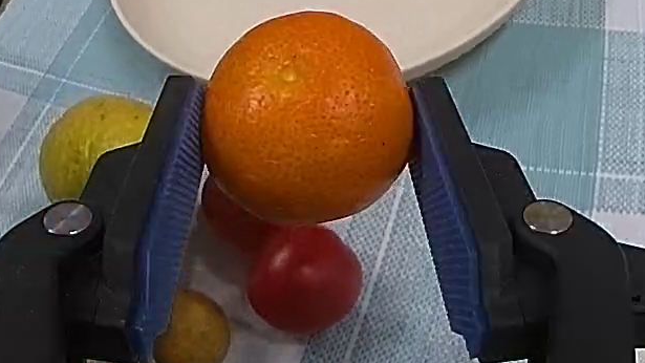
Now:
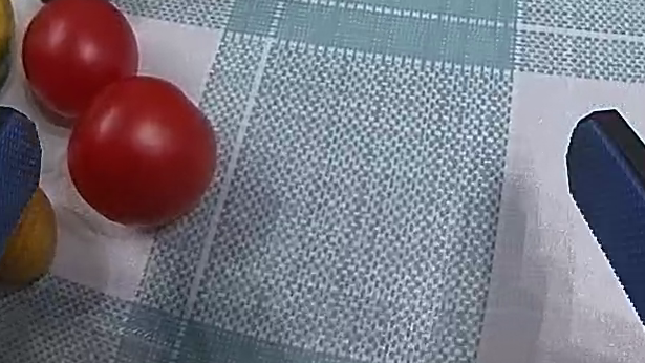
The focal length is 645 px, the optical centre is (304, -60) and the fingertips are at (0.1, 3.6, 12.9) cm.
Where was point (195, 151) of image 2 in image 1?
[344, 276]
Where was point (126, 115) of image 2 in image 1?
[298, 253]
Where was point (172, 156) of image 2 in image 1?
[332, 282]
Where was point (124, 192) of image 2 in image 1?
[287, 308]
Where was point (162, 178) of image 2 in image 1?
[317, 297]
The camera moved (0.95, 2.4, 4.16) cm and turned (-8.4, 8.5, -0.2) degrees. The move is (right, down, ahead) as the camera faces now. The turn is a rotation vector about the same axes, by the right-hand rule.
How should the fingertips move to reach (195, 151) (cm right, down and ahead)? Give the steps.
Same point in image 1: (344, 276)
Lens distortion: too large to triangulate
Depth by eye ≈ 12.2 cm
Right of the camera ≈ -2.2 cm
Down from the camera ≈ 4.2 cm
From the fingertips = (right, down, depth) − fingertips = (-2.2, 4.2, 12.2) − (0.1, 3.6, 12.9) = (-2.3, 0.6, -0.7) cm
Between the fingers? maybe
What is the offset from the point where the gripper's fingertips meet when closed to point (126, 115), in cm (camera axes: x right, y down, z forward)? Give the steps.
Same point in image 1: (298, 253)
Lens distortion: too large to triangulate
Depth by eye ≈ 11.9 cm
Right of the camera ≈ -3.5 cm
Down from the camera ≈ 3.4 cm
From the fingertips = (right, down, depth) − fingertips = (-3.5, 3.4, 11.9) − (0.1, 3.6, 12.9) = (-3.6, -0.2, -1.0) cm
Between the fingers? maybe
